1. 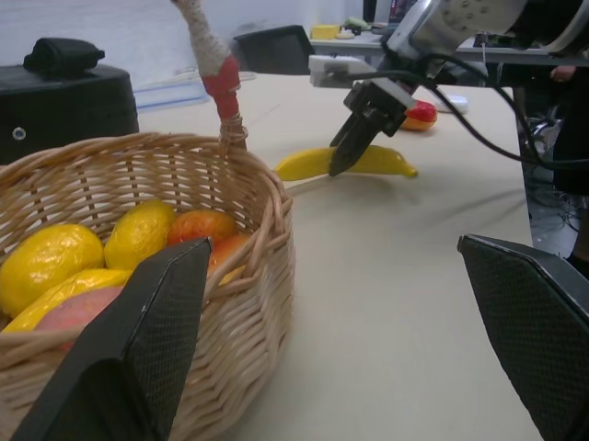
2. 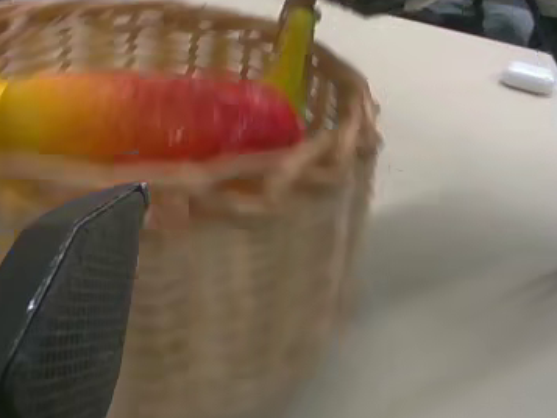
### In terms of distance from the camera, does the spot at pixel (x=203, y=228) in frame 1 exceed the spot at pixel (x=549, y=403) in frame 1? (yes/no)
Yes.

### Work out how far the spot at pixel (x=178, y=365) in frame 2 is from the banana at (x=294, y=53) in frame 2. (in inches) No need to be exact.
~5in.

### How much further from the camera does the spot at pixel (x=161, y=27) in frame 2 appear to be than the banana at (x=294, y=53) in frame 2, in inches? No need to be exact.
~2in.

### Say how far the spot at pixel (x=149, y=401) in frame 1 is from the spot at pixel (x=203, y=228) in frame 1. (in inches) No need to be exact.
~8in.

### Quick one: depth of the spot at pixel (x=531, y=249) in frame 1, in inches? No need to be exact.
~3in.

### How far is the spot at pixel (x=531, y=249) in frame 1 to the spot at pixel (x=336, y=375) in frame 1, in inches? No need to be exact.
~6in.

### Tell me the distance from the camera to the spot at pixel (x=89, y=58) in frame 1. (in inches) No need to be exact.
~20in.

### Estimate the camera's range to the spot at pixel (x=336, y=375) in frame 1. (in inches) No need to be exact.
~8in.

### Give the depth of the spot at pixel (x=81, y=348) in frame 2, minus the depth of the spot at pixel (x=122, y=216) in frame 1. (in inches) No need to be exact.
-9in.

